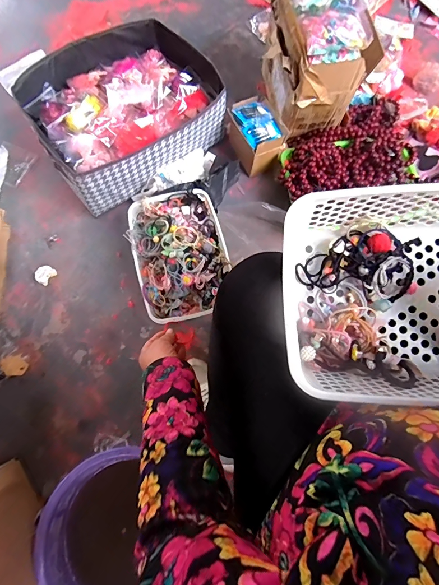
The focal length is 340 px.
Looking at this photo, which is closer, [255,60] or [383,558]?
[383,558]

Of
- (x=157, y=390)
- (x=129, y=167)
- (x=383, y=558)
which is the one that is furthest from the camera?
(x=129, y=167)

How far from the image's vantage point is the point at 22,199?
87.3cm

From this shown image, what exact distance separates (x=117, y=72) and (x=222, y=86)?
0.280m

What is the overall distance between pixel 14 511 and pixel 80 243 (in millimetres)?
568

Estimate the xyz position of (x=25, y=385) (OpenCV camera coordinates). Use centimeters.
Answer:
(-42.8, 20.5, 74.7)

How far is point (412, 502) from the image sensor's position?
18.7cm

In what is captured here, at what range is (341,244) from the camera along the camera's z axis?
1.261 feet

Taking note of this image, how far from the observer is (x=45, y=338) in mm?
783

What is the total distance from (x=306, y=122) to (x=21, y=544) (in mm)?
1082

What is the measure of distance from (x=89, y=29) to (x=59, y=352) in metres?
1.045

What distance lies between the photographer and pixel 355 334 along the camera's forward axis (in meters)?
0.371

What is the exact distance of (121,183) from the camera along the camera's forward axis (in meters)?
0.776

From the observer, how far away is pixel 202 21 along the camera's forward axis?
107.5cm

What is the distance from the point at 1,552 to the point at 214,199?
0.772m

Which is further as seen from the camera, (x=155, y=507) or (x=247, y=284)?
(x=247, y=284)

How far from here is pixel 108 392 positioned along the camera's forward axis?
0.754 metres

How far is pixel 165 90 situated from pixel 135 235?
0.379m

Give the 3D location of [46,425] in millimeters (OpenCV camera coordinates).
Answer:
(-374, 286, 734)

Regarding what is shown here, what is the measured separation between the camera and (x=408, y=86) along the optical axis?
3.305 ft

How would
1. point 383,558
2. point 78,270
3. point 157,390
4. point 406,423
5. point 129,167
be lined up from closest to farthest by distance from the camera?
point 383,558, point 406,423, point 157,390, point 129,167, point 78,270

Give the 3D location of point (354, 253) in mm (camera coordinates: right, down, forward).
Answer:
(153, -45, 382)

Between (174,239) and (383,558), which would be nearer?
(383,558)
